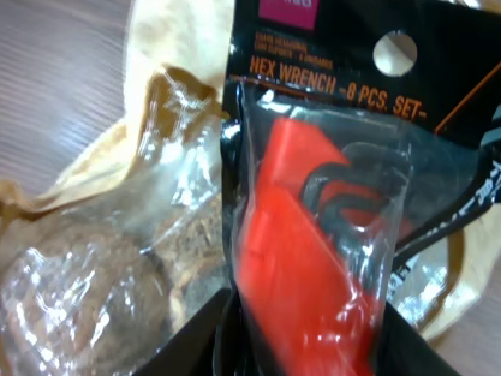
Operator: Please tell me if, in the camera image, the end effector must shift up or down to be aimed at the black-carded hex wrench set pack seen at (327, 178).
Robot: Shift up.
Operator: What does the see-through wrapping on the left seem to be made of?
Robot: It seems to be made of thin, shiny clear plastic.
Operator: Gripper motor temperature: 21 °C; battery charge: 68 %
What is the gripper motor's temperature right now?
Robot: 21 °C
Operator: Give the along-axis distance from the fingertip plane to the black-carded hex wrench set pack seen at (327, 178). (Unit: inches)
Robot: 0.3 inches along the approach axis.
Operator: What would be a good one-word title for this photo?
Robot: Packages
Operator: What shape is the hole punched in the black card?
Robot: The hole is round.
